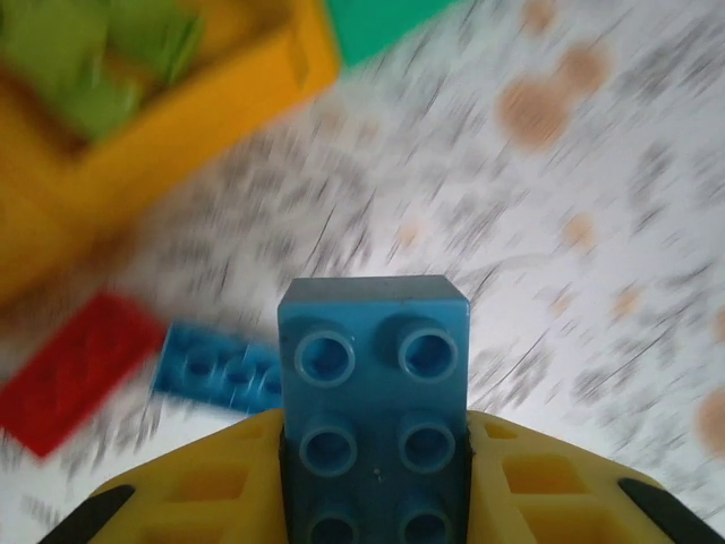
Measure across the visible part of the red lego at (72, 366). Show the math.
Real size ~ 3.2 cm
Opposite edges: (48, 342), (105, 399)
Size in the image = sqrt((105 - 48)**2 + (399 - 342)**2) = 81 px
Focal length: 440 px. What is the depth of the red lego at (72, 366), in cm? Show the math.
Distance from the camera = focal length * real size / size in the image = 440 * 3.2 / 81 = 17.4 cm
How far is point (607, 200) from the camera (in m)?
0.236
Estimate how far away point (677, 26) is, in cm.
24.8
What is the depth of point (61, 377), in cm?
17.2
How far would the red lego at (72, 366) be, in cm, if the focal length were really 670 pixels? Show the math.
Distance from the camera = focal length * real size / size in the image = 670 * 3.2 / 81 = 26.5 cm
